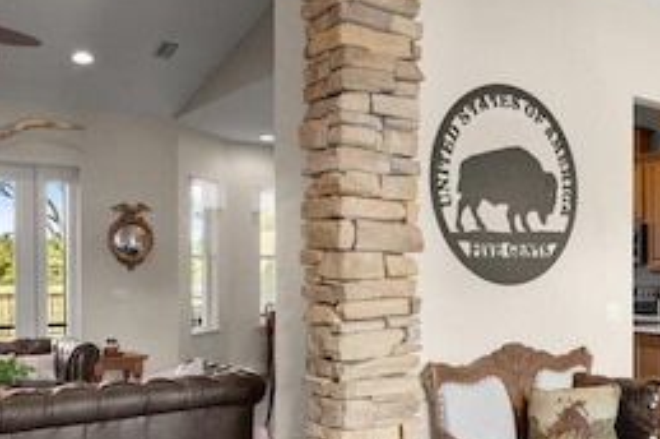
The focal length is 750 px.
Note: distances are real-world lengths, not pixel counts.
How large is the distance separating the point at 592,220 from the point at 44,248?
19.0 ft

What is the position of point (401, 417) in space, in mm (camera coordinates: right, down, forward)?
(275, 737, 2740)

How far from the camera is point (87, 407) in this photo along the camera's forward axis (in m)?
4.00

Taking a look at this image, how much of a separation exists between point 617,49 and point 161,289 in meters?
5.54

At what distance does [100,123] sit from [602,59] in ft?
17.9

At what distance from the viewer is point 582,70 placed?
4.08m

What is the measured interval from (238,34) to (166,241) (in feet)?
8.56

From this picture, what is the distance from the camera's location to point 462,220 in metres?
3.55

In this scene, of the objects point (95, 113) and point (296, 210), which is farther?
point (95, 113)

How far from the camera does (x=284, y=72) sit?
321 cm

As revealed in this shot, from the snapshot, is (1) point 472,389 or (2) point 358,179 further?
(1) point 472,389

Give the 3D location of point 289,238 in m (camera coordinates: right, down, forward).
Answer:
(-0.14, 0.09, 3.20)

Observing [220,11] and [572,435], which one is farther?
[220,11]

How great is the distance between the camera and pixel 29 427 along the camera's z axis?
3.92 meters

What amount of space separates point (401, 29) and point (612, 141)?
1.91 metres

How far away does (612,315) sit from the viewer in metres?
4.08

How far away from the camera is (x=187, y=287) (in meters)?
8.41

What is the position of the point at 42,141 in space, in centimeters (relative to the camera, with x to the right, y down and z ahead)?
(-263, -71, 788)

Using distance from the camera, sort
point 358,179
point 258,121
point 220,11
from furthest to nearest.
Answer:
point 258,121 > point 220,11 > point 358,179

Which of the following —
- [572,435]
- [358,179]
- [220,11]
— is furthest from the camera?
[220,11]

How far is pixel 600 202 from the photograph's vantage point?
4065mm

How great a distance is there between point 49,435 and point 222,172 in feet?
17.2

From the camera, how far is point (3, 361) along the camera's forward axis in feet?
19.2
